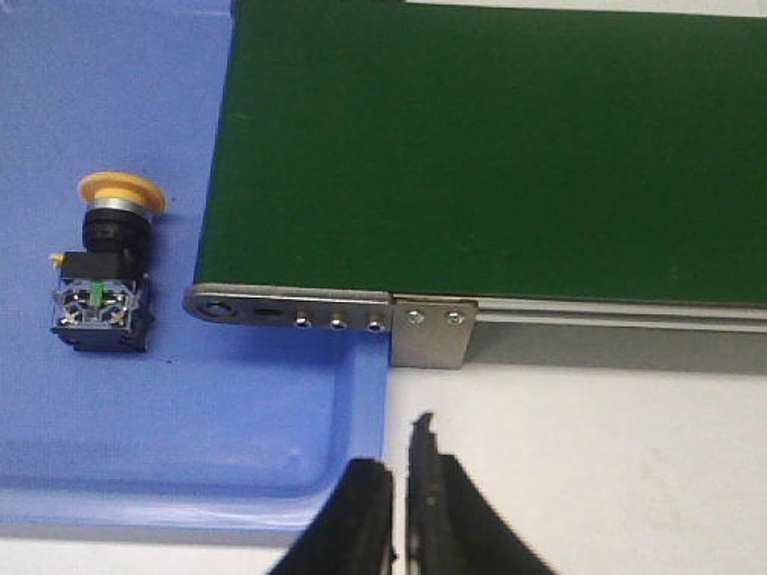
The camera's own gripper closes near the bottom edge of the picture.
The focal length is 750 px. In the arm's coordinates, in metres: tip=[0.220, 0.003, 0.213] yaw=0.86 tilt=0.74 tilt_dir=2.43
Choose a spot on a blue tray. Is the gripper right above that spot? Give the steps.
Blue tray: pixel (229, 427)
Spot straight below the gripper: (399, 549)
Offset right in the picture ≈ -0.069 m
Offset up in the picture ≈ 0.071 m
Picture right, in the arm's axes = (cos(yaw), sin(yaw)) = (cos(0.86), sin(0.86)) = (0.652, 0.758)
Picture up, in the arm's axes = (-sin(yaw), cos(yaw)) = (-0.758, 0.652)
Move = offset right × picture right + offset up × picture up = -0.069 × (0.652, 0.758) + 0.071 × (-0.758, 0.652) = (-0.099, -0.006) m
Target = tip + move = (0.220, 0.003) + (-0.099, -0.006) = (0.121, -0.003) m
Distance to move = √((-0.099)² + (-0.006)²) = 0.099 m
Lined up (within 0.02 m)? 0.099 ≥ 0.02, so no
